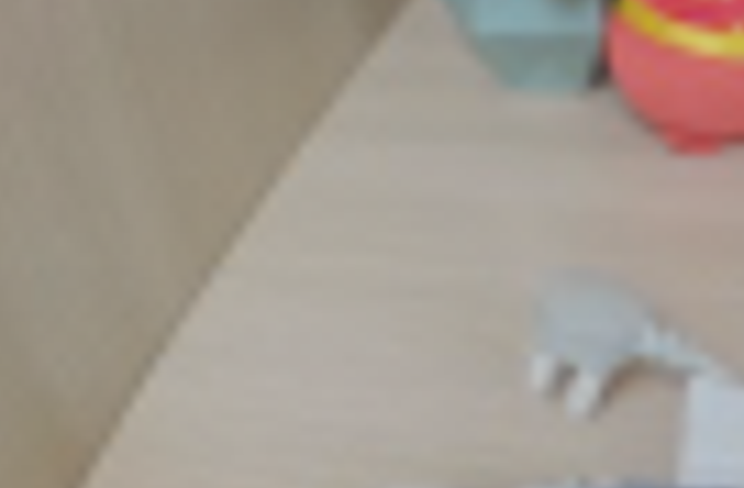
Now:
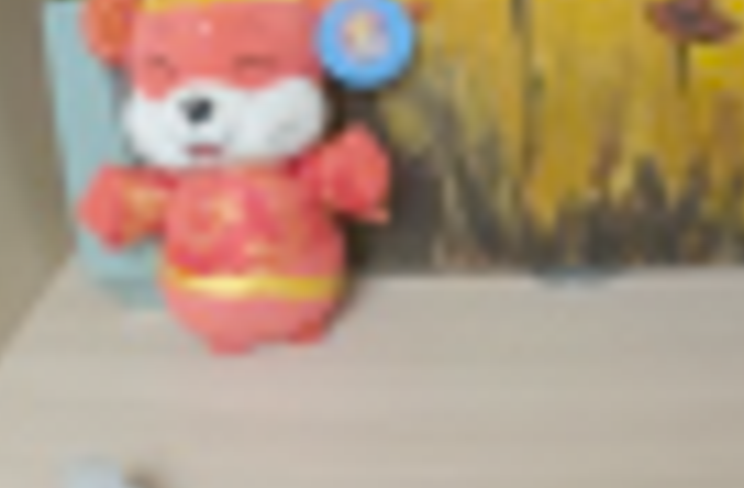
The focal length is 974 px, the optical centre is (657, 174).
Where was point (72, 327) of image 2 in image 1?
[420, 110]
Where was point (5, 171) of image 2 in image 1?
out of view
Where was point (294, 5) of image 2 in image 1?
out of view
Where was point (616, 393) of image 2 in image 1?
out of view
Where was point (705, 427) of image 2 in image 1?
out of view
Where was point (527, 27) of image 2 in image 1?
out of view
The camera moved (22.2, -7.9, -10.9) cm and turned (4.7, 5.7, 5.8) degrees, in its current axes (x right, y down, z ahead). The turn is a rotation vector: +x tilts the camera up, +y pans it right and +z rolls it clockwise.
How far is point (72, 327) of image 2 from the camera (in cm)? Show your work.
Match in image 1: (420, 110)
Lens distortion: too large to triangulate
Estimated depth: about 53.8 cm
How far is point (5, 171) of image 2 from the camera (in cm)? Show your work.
Match in image 1: out of view, so can't triangulate
Estimated depth: about 52.9 cm
